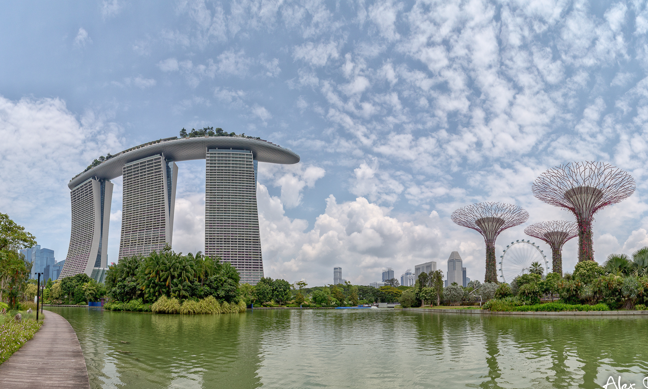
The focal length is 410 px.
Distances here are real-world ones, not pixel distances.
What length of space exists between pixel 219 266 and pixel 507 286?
3777cm

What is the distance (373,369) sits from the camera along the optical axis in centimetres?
1366

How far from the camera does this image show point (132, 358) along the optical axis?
49.3 feet

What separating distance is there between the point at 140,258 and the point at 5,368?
2031 inches

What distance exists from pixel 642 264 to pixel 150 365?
5143 centimetres

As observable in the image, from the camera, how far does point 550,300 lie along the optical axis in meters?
48.9

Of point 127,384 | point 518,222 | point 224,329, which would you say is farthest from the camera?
point 518,222

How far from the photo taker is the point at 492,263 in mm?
72550

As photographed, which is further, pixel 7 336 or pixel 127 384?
pixel 7 336

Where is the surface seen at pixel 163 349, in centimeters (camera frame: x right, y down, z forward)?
(-689, 663, 1758)

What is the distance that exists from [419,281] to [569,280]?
2990 cm

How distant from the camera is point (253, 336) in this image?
75.5 feet

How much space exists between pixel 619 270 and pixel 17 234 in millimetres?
59182

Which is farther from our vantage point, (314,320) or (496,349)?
(314,320)

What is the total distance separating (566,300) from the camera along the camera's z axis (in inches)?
1742

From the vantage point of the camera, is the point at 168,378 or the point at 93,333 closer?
the point at 168,378

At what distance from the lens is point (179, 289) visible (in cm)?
5053

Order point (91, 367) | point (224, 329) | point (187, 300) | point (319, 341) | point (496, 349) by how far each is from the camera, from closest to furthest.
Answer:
point (91, 367), point (496, 349), point (319, 341), point (224, 329), point (187, 300)

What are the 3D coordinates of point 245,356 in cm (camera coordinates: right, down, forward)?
(-307, 629, 1593)

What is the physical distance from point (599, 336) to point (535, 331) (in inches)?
189

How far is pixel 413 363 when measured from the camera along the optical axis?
14509 millimetres

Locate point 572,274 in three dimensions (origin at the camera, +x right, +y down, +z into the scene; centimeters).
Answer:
(3030, 984, 4971)

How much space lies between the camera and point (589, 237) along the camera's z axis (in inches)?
2345
